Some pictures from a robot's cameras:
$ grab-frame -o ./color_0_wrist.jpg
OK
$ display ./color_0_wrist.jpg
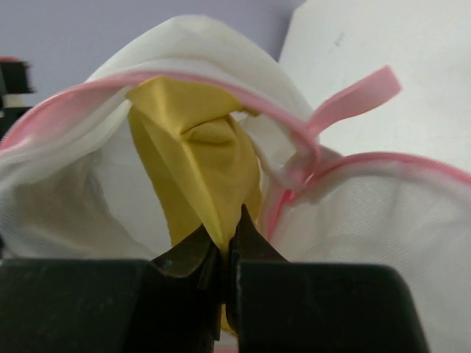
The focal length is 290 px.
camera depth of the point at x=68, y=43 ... 610mm
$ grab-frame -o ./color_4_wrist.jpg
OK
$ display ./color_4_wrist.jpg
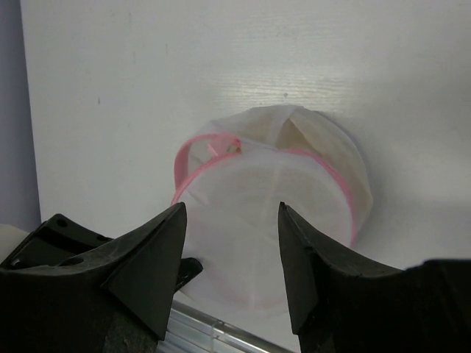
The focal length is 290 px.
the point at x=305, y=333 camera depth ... 84mm
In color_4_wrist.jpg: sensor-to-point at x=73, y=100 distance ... 510mm
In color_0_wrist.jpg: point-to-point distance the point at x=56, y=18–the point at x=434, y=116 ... 712mm
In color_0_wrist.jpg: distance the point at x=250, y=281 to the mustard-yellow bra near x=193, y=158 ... 78mm
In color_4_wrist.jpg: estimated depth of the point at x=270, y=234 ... 228mm
